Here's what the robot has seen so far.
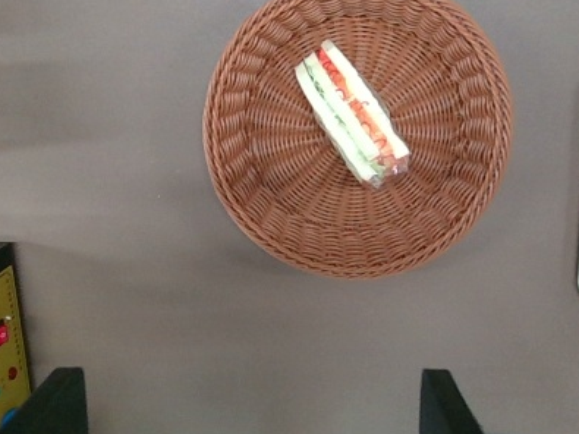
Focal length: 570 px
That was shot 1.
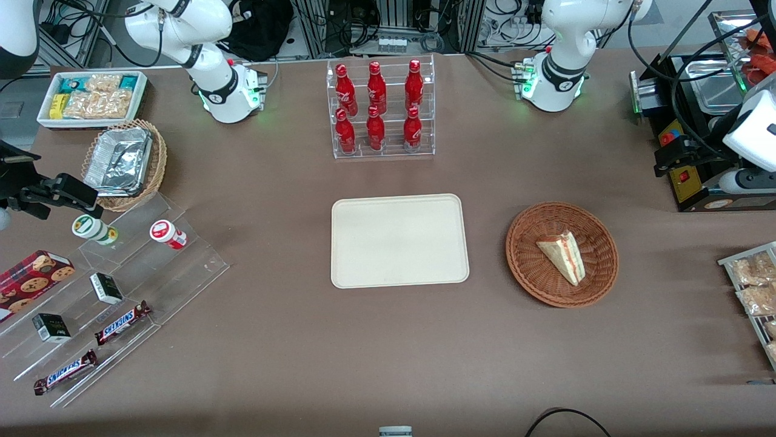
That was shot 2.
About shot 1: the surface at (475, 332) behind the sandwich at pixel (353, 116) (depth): 158 millimetres
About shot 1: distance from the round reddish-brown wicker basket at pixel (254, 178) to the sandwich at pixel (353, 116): 147 millimetres
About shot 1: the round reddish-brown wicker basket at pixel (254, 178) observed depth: 595 millimetres
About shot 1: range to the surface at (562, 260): 621 millimetres
